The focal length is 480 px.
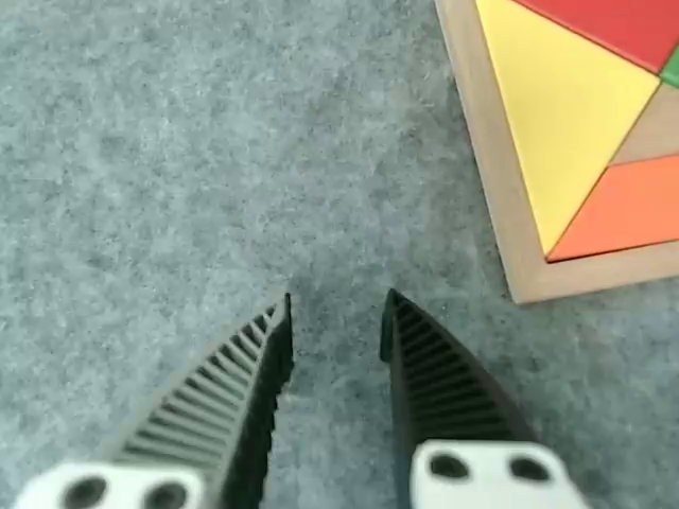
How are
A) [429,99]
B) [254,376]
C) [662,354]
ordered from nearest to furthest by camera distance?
[254,376] → [662,354] → [429,99]

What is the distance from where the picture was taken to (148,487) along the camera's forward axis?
2.82 inches

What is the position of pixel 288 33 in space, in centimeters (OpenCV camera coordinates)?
(-1.8, -8.0, 17.5)

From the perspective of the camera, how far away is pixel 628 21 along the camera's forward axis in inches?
6.06

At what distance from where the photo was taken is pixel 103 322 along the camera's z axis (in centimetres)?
16.1

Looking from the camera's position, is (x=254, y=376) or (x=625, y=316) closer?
(x=254, y=376)

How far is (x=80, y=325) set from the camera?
0.529 feet

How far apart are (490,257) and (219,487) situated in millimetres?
109

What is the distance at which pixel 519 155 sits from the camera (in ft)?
0.49

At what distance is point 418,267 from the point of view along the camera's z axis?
0.507 ft

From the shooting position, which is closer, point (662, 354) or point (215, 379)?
point (215, 379)

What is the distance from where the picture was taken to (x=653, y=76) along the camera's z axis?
150mm

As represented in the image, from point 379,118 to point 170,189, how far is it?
0.08 m

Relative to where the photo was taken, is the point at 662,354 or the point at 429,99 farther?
the point at 429,99

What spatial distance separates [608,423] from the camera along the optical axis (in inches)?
5.55

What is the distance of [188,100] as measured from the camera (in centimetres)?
17.3

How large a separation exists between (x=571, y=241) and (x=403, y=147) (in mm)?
60

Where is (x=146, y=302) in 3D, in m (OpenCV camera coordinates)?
(-0.064, 0.016, 0.161)

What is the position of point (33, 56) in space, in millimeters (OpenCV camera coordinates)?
(-116, -75, 182)

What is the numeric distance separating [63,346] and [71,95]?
91 mm

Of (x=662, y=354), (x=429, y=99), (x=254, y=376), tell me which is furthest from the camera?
(x=429, y=99)

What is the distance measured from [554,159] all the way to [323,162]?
0.07 metres

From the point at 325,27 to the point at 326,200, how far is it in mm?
65
